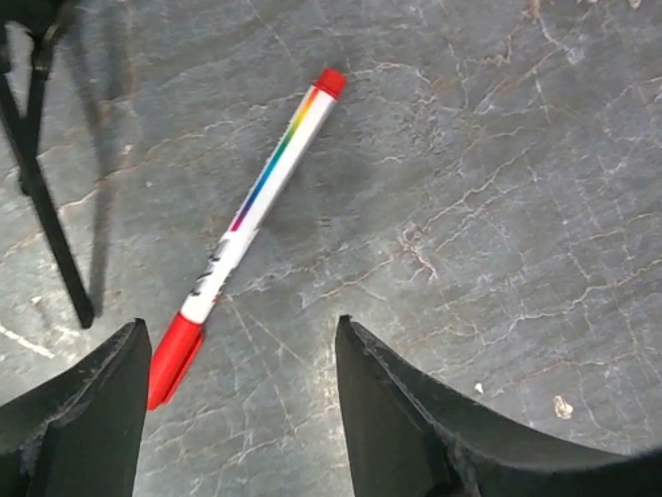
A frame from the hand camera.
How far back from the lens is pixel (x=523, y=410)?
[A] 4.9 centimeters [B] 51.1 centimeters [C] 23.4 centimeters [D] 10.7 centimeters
[C] 23.4 centimeters
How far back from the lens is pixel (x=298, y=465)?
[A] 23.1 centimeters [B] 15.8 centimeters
[A] 23.1 centimeters
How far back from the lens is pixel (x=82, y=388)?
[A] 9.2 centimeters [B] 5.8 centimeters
[A] 9.2 centimeters
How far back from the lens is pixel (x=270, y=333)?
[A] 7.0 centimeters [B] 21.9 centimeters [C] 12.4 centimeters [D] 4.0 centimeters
[B] 21.9 centimeters
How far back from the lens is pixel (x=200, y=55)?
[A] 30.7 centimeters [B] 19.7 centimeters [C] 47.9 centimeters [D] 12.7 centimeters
[B] 19.7 centimeters
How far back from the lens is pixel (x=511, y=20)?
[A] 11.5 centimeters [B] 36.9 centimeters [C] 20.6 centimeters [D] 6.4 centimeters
[C] 20.6 centimeters
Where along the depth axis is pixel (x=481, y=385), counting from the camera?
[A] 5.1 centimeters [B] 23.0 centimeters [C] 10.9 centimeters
[B] 23.0 centimeters
